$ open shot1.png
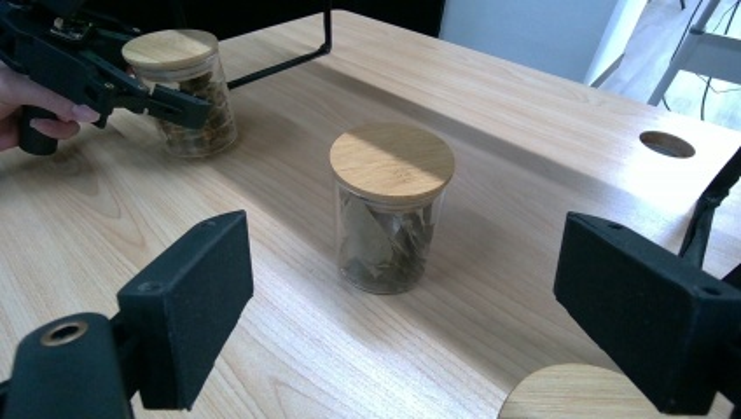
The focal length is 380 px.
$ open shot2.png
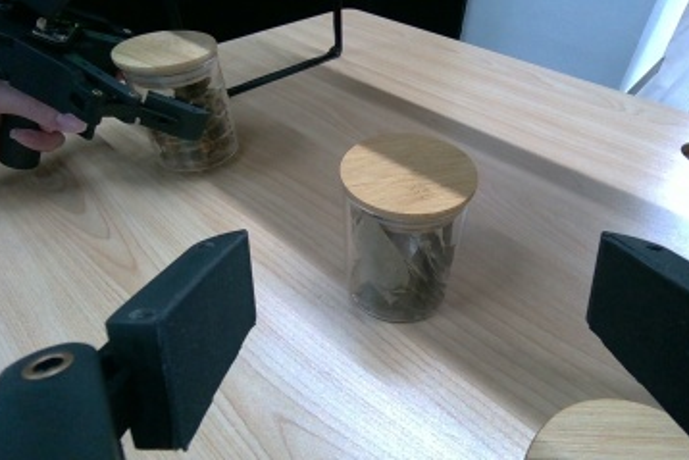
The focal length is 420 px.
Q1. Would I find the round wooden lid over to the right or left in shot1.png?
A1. left

